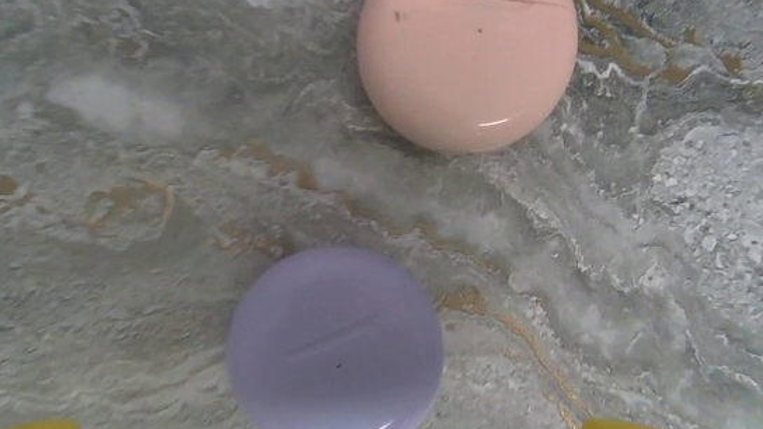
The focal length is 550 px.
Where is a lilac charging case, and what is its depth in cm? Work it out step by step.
Pixel: (337, 355)
Endpoints: (226, 355), (443, 355)
Span in pixels = 443 - 226 = 217 px
Physical span ≈ 5.1 cm
Distance from the camera = focal length * physical span / span in pixels = 550 * 5.1 / 217 = 12.9 cm
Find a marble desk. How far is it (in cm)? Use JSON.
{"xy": [77, 188], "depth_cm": 13.5}
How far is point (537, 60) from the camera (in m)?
0.12
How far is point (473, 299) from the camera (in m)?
0.14
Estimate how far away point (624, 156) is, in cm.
14.0
